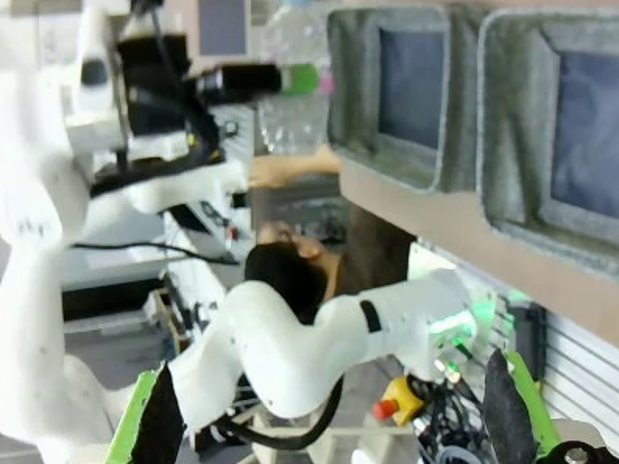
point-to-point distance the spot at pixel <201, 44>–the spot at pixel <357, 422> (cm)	170.2
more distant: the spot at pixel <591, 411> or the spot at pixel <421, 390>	spot at pixel <421, 390>
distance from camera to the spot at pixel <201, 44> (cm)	209.1
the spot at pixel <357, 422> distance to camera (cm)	240.2
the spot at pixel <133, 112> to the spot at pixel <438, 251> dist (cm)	68.1
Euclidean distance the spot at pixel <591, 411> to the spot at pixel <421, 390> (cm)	40.0
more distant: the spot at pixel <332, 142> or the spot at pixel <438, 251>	spot at pixel <438, 251>
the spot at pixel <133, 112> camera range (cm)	47.0
